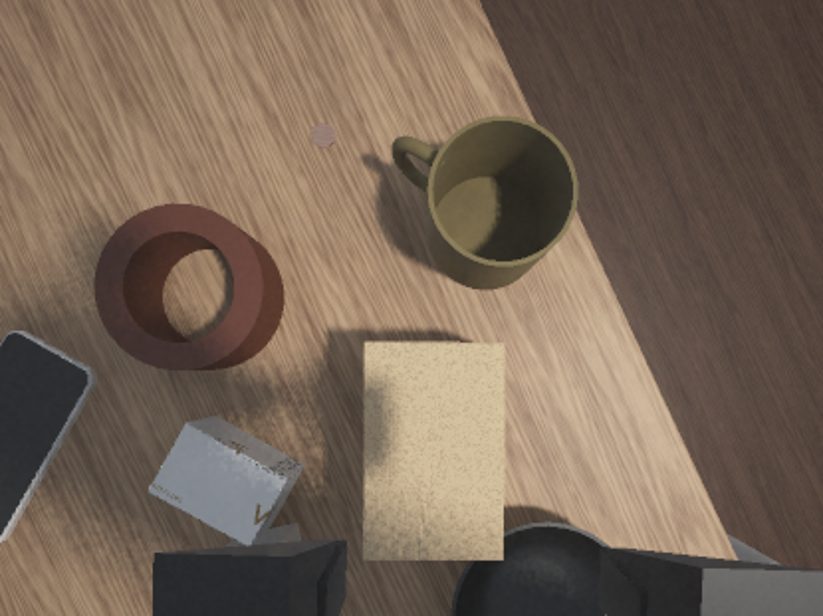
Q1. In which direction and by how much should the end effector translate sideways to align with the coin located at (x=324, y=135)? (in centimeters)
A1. 9.8 centimeters to the left, approximately.

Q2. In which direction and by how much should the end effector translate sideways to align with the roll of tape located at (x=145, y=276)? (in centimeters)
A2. 22.2 centimeters to the left, approximately.

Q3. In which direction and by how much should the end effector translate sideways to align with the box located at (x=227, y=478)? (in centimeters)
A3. 15.4 centimeters to the left, approximately.

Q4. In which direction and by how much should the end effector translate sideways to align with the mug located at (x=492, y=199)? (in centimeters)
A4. 3.4 centimeters to the right, approximately.

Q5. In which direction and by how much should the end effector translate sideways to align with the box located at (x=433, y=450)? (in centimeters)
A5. 1.2 centimeters to the left, approximately.

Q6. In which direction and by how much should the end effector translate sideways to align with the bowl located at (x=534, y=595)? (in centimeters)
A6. 6.7 centimeters to the right, approximately.

